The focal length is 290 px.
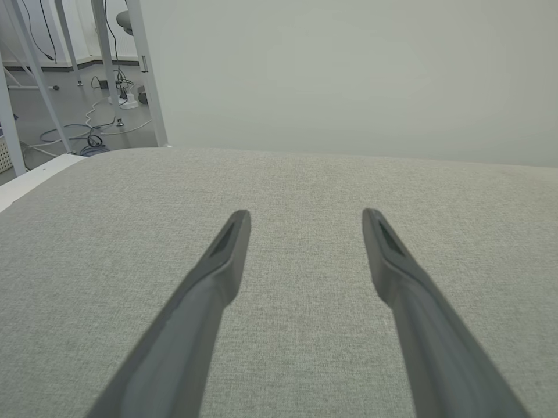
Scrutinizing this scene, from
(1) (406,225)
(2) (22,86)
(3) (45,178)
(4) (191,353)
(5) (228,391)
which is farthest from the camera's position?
(2) (22,86)

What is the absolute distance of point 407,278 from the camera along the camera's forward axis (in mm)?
73

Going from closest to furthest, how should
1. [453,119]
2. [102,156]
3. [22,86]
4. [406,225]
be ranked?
[406,225] < [102,156] < [453,119] < [22,86]

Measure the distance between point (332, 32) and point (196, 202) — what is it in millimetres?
459

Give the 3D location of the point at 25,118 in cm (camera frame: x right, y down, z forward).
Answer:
(-148.7, -53.5, 166.2)

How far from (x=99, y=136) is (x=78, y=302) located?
1495mm

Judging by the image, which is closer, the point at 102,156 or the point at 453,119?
the point at 102,156

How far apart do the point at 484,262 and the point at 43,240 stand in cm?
43.0

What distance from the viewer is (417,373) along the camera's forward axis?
0.199 ft

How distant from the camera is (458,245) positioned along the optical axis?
27.5 centimetres

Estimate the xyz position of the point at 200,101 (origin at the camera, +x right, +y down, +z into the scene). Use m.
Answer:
(-0.187, -0.257, 0.675)

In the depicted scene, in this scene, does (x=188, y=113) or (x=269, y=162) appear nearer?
(x=269, y=162)

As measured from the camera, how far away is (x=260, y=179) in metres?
0.378

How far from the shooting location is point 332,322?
215 millimetres

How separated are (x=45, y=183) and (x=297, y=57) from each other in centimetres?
50.1

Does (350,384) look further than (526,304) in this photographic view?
No

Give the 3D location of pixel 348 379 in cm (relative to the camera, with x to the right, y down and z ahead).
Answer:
(4.6, 11.3, 18.6)

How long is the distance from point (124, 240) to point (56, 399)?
14.0cm

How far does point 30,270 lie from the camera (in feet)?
0.838

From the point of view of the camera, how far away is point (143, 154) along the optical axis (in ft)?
1.511

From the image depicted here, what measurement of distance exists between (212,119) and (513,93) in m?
0.694

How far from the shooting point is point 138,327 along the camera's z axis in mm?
211

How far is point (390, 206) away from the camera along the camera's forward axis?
0.325 m
